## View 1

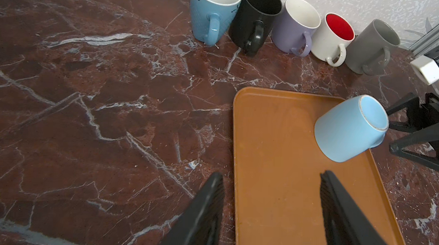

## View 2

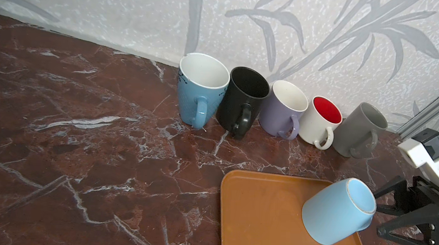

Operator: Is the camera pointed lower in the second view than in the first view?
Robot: no
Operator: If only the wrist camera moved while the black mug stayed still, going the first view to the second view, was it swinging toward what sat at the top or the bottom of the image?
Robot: the top
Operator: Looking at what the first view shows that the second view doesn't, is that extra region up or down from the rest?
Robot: down
